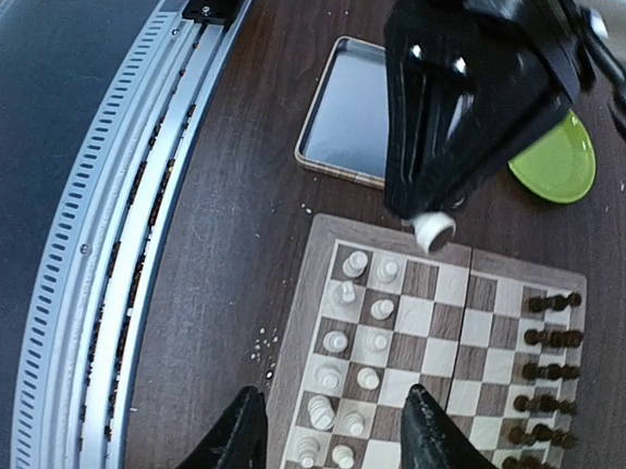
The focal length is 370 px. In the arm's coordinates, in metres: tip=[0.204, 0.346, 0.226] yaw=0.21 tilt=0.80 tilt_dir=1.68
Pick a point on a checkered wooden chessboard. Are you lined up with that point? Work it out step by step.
Checkered wooden chessboard: pixel (461, 319)
Where the gripper would land, going straight down: (308, 366)
Error right in the image ≈ 0.128 m
Error up in the image ≈ 0.033 m
Image right, in the arm's axes = (cos(yaw), sin(yaw)) = (cos(0.21), sin(0.21)) = (0.978, 0.208)
Image up, in the arm's axes = (-sin(yaw), cos(yaw)) = (-0.208, 0.978)
Move = error right × image right + error up × image up = 0.128 × (0.978, 0.208) + 0.033 × (-0.208, 0.978) = (0.118, 0.059) m
Goal = tip + move = (0.204, 0.346) + (0.118, 0.059) = (0.322, 0.405) m
Distance to move = √(0.118² + 0.059²) = 0.132 m
Lined up (within 0.02 m)? 0.132 ≥ 0.02, so no
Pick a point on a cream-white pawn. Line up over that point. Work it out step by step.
Cream-white pawn: pixel (342, 455)
Where the gripper would land, going straight down: (308, 366)
Error right in the image ≈ 0.026 m
Error up in the image ≈ -0.075 m
Image right, in the arm's axes = (cos(yaw), sin(yaw)) = (cos(0.21), sin(0.21)) = (0.978, 0.208)
Image up, in the arm's axes = (-sin(yaw), cos(yaw)) = (-0.208, 0.978)
Move = error right × image right + error up × image up = 0.026 × (0.978, 0.208) + (-0.075) × (-0.208, 0.978) = (0.041, -0.068) m
Goal = tip + move = (0.204, 0.346) + (0.041, -0.068) = (0.245, 0.278) m
Distance to move = √(0.041² + (-0.068)²) = 0.079 m
Already lined up (within 0.02 m)? 0.079 ≥ 0.02, so no
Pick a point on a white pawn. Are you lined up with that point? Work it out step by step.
White pawn: pixel (355, 264)
Where the gripper would land, going straight down: (308, 366)
Error right in the image ≈ 0.034 m
Error up in the image ≈ 0.077 m
Image right, in the arm's axes = (cos(yaw), sin(yaw)) = (cos(0.21), sin(0.21)) = (0.978, 0.208)
Image up, in the arm's axes = (-sin(yaw), cos(yaw)) = (-0.208, 0.978)
Move = error right × image right + error up × image up = 0.034 × (0.978, 0.208) + 0.077 × (-0.208, 0.978) = (0.017, 0.082) m
Goal = tip + move = (0.204, 0.346) + (0.017, 0.082) = (0.221, 0.428) m
Distance to move = √(0.017² + 0.082²) = 0.084 m
Lined up (within 0.02 m)? 0.084 ≥ 0.02, so no
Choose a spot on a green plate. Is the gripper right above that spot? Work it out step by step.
Green plate: pixel (555, 169)
Where the gripper would land, going straight down: (308, 366)
Error right in the image ≈ 0.284 m
Error up in the image ≈ 0.192 m
Image right, in the arm's axes = (cos(yaw), sin(yaw)) = (cos(0.21), sin(0.21)) = (0.978, 0.208)
Image up, in the arm's axes = (-sin(yaw), cos(yaw)) = (-0.208, 0.978)
Move = error right × image right + error up × image up = 0.284 × (0.978, 0.208) + 0.192 × (-0.208, 0.978) = (0.238, 0.247) m
Goal = tip + move = (0.204, 0.346) + (0.238, 0.247) = (0.442, 0.593) m
Distance to move = √(0.238² + 0.247²) = 0.343 m
Lined up (within 0.02 m)? 0.343 ≥ 0.02, so no
